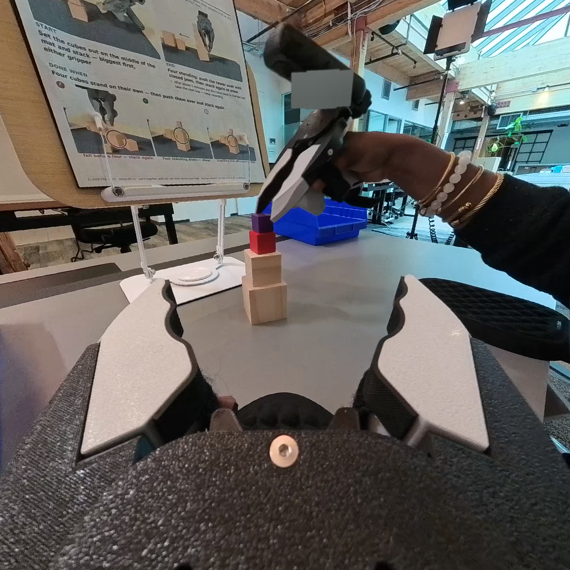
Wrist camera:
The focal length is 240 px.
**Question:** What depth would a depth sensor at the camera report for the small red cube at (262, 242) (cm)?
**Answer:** Roughly 29.0 cm

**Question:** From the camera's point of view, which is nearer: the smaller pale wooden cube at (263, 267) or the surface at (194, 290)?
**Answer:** The smaller pale wooden cube at (263, 267)

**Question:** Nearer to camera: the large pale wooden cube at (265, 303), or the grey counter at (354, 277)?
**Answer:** The large pale wooden cube

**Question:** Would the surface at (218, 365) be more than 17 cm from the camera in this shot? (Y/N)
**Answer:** Y

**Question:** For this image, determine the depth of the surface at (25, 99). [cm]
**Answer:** Roughly 25.1 cm

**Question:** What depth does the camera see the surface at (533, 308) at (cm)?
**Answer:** Roughly 30.5 cm

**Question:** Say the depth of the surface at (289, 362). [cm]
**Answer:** Roughly 25.1 cm

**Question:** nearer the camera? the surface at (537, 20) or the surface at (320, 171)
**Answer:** The surface at (320, 171)

